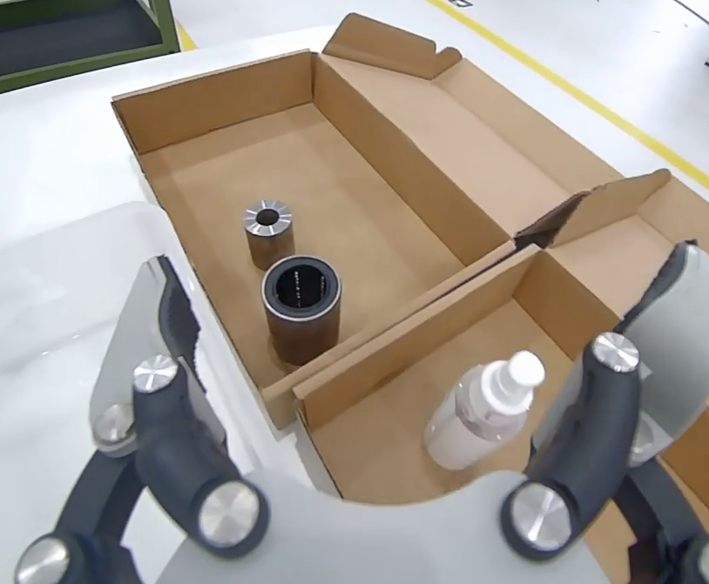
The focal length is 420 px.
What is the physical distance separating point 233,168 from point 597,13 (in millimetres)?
2738

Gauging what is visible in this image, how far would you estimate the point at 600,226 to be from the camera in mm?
350

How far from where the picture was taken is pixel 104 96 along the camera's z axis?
48.4 cm

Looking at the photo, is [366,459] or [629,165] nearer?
[366,459]

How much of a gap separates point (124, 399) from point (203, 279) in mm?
277

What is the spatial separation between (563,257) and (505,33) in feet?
6.80

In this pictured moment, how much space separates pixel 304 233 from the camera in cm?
38.5

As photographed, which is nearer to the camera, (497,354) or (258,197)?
(497,354)

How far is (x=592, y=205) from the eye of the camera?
0.31 m

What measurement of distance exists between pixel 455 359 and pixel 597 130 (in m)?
1.56

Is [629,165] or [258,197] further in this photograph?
[629,165]

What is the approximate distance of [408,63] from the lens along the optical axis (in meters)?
0.51

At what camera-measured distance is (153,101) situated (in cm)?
39.2

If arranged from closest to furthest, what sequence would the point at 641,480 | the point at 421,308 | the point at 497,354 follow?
the point at 641,480
the point at 421,308
the point at 497,354

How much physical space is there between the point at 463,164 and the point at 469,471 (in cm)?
25.4

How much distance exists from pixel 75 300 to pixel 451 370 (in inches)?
10.67

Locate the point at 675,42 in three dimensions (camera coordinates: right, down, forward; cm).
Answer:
(184.3, -142.5, 196.3)

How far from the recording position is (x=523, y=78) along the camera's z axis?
1611mm

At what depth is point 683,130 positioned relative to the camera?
4.875 feet

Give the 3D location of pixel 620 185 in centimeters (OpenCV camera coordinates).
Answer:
(22.5, -8.8, 32.0)

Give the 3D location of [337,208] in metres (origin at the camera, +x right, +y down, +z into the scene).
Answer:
(-0.019, -0.081, 0.401)

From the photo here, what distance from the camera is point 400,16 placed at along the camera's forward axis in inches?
73.03

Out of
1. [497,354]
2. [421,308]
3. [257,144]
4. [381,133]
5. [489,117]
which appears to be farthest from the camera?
[489,117]
